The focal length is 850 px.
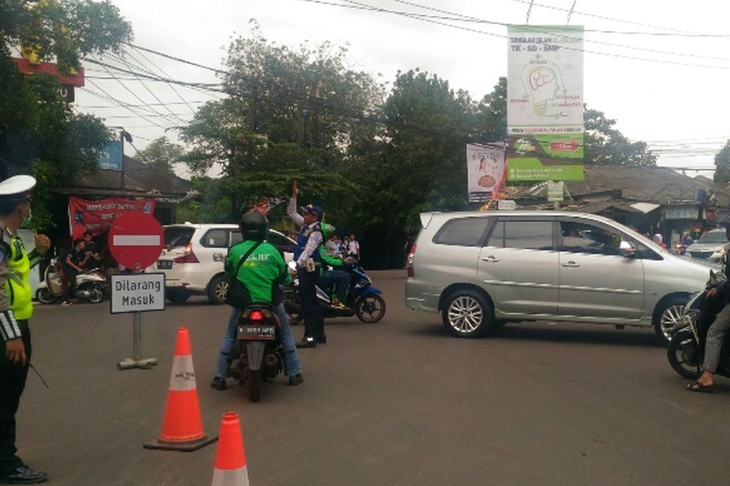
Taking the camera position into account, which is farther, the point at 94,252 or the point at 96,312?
the point at 94,252

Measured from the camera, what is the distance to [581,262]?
11.6 meters

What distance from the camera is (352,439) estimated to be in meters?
6.40

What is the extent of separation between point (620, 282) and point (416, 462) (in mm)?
6505

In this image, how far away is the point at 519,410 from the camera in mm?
7396

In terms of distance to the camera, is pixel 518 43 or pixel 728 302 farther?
pixel 518 43

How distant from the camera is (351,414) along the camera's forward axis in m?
7.25

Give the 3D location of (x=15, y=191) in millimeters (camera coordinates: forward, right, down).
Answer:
(5316, -2172, -320)

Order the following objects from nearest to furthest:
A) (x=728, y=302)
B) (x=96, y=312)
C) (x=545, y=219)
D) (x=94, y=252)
1. (x=728, y=302)
2. (x=545, y=219)
3. (x=96, y=312)
4. (x=94, y=252)

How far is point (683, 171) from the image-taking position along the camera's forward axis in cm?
4874

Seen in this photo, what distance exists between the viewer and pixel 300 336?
12.6m

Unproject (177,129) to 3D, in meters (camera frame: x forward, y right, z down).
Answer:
(27.67, -6.09, -3.70)

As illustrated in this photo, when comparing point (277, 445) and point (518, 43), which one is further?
point (518, 43)

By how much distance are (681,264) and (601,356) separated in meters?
1.81

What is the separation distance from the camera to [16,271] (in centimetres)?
533

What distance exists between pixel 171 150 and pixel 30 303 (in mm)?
51764

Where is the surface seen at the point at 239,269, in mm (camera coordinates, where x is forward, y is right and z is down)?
(7907, -1170, 242)

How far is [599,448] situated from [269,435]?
248 cm

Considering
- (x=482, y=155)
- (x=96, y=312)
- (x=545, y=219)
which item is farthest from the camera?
(x=482, y=155)

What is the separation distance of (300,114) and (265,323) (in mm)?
31101

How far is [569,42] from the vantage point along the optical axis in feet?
80.6

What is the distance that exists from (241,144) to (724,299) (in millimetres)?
22039

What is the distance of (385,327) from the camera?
13.6m
